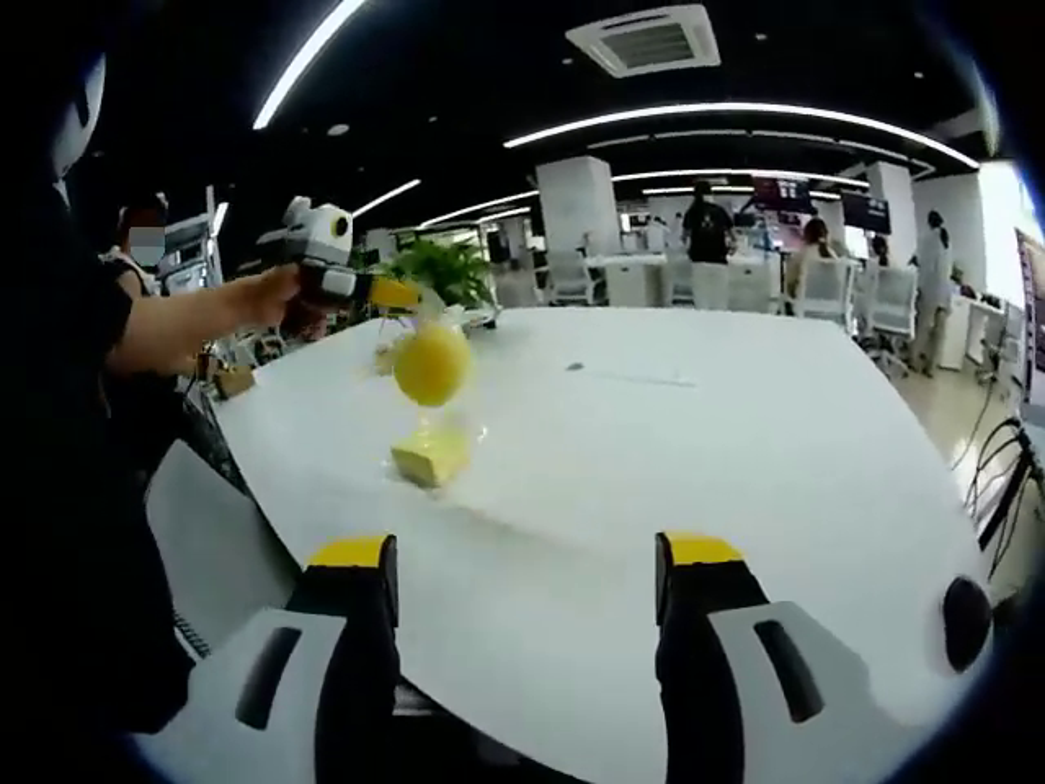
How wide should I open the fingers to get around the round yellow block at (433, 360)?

3.0 inches

